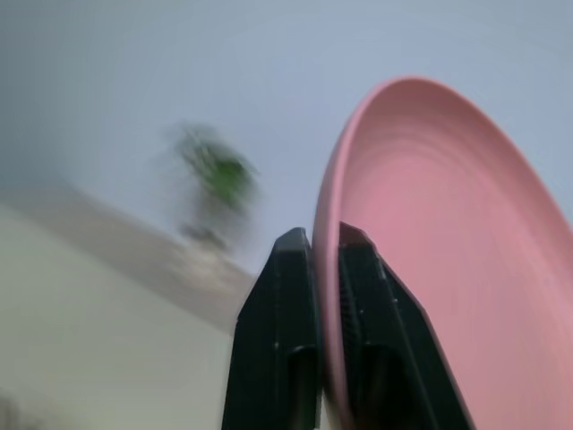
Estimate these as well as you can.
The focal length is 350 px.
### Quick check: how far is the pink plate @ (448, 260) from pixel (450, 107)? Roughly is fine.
3 inches

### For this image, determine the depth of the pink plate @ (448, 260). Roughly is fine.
6 inches

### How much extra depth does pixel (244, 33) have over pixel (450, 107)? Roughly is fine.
23 inches

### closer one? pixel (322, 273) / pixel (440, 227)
Pixel (322, 273)

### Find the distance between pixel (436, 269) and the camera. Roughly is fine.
6 inches

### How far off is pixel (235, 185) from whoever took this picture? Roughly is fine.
28 inches

